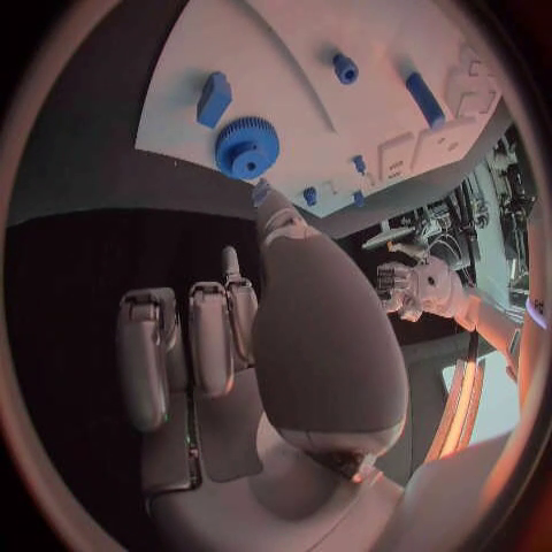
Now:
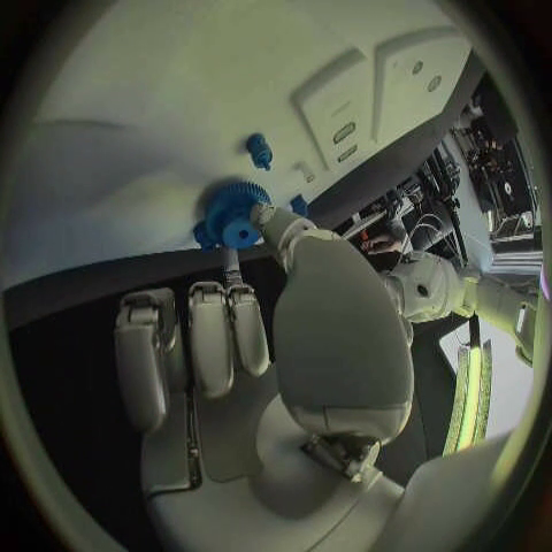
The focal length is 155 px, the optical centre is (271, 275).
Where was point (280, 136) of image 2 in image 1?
[368, 159]
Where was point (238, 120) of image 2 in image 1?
[358, 148]
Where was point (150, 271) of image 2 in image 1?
[254, 208]
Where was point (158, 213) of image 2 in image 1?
[302, 171]
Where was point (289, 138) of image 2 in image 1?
[370, 160]
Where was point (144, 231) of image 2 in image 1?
[286, 177]
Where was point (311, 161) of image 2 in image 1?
[374, 173]
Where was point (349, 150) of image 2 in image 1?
[396, 173]
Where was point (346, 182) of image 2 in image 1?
[388, 191]
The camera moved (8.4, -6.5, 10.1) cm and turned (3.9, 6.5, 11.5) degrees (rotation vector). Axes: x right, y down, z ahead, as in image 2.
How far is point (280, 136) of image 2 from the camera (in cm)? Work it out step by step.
In image 1: (368, 159)
Lens distortion: too large to triangulate
Depth by eye ≈ 9.5 cm
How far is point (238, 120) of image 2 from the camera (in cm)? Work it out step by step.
In image 1: (358, 148)
Lens distortion: too large to triangulate
Depth by eye ≈ 7.0 cm
